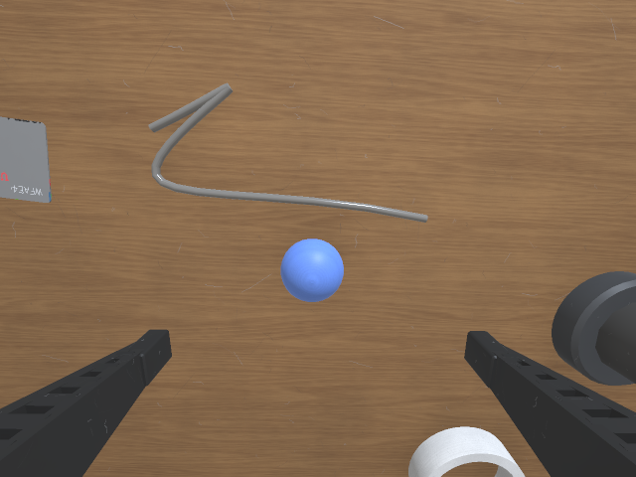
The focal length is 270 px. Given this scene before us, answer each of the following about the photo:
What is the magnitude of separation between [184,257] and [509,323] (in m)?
0.263

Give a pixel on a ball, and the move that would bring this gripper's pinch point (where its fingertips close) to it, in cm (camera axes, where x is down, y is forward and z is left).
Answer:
[312, 270], offset (-1.7, 6.8, 0.3)

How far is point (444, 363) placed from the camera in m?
0.226

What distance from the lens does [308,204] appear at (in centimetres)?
19.1

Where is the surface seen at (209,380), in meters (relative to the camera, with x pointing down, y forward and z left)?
(0.118, 0.225, 0.091)

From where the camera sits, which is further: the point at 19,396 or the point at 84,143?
the point at 19,396

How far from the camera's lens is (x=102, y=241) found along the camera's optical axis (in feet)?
0.650

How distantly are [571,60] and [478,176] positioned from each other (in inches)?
3.62

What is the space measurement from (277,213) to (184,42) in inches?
4.84

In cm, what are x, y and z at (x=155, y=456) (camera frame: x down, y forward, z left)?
(19.5, 24.1, 14.5)

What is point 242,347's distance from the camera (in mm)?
219

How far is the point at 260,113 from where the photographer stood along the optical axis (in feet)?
0.596

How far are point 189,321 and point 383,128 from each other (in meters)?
0.206

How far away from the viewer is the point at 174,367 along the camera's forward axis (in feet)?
0.727

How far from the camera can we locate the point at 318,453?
0.244m

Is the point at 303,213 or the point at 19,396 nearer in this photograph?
the point at 303,213

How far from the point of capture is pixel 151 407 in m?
0.230
